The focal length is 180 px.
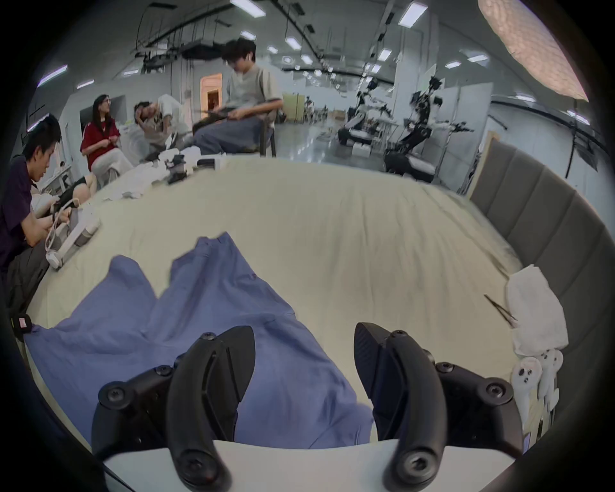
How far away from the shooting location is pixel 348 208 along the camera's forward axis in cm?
43.1

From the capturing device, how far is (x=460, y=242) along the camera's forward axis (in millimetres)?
371

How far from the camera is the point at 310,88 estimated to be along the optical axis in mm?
4688

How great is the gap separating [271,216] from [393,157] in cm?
217.4

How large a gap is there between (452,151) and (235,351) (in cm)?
334.8

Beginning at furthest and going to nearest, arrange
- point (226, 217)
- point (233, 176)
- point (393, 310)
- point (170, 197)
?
1. point (233, 176)
2. point (170, 197)
3. point (226, 217)
4. point (393, 310)

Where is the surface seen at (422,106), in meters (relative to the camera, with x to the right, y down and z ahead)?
(1.376, -1.687, 1.462)

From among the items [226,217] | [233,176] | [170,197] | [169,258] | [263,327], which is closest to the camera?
[263,327]

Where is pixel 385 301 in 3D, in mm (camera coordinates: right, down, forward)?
(114, 80, 246)

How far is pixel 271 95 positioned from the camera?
0.928m

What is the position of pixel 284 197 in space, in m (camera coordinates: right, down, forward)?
(-0.059, -0.126, 0.449)

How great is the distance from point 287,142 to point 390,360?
3.921 m

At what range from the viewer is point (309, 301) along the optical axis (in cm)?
24.0

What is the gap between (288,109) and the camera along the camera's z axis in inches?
208.08

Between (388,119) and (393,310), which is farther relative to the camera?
(388,119)

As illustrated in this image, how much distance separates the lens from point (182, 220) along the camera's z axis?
0.349m

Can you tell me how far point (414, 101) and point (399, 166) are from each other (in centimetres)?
101.0

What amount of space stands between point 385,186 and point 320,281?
0.478m

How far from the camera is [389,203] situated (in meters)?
0.478

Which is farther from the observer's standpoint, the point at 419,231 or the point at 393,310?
the point at 419,231

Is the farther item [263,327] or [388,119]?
[388,119]

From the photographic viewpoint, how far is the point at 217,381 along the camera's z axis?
0.057 meters

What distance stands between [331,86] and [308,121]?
151.1 cm
